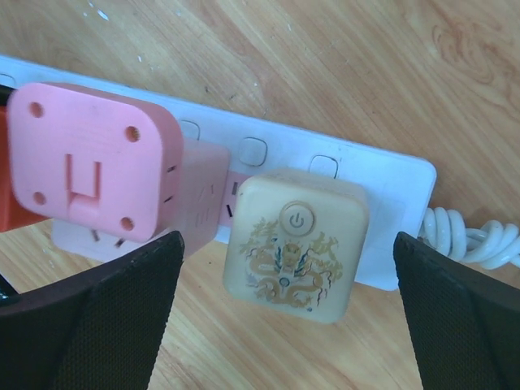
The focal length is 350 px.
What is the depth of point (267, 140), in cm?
20.0
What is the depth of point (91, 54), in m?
0.24
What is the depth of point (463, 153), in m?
0.21
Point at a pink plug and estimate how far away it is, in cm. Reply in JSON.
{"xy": [95, 140], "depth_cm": 12.8}
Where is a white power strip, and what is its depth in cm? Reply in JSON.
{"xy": [270, 145], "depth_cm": 20.0}
